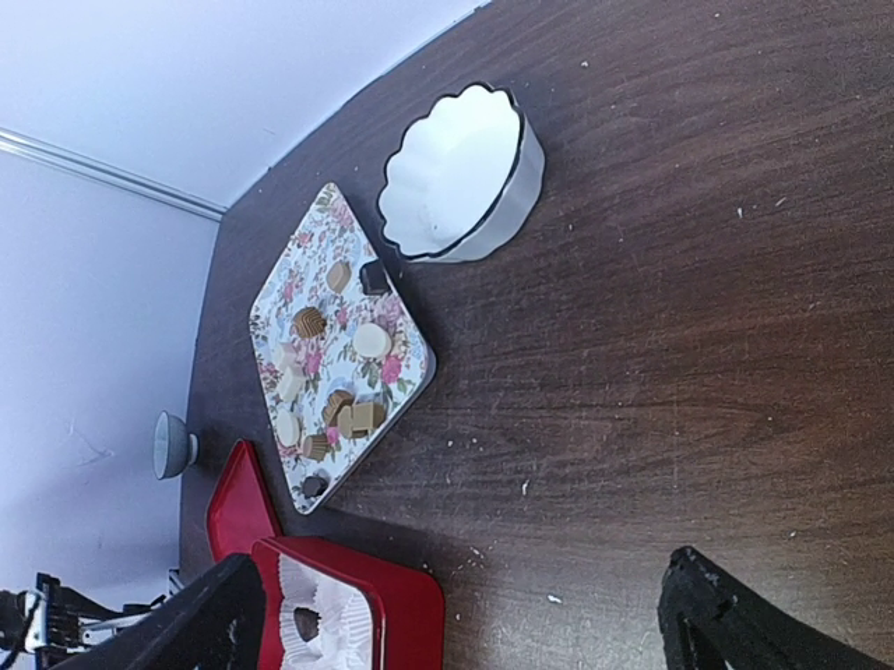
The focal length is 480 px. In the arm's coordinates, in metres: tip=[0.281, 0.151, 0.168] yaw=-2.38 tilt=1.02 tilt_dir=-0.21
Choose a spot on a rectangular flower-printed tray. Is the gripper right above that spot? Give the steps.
Rectangular flower-printed tray: pixel (330, 236)
Going straight down, the gripper lands at: (681, 525)
Offset right in the image ≈ -0.312 m
Offset up in the image ≈ 0.290 m
Image right, in the arm's axes = (cos(yaw), sin(yaw)) = (cos(-2.38), sin(-2.38)) = (-0.724, -0.690)
Image up, in the arm's axes = (-sin(yaw), cos(yaw)) = (0.690, -0.724)
Move = offset right × image right + offset up × image up = -0.312 × (-0.724, -0.690) + 0.290 × (0.690, -0.724) = (0.426, 0.005) m
Goal = tip + move = (0.281, 0.151) + (0.426, 0.005) = (0.707, 0.156) m
Distance to move = √(0.426² + 0.005²) = 0.426 m
Lined up (within 0.02 m)? 0.426 ≥ 0.02, so no
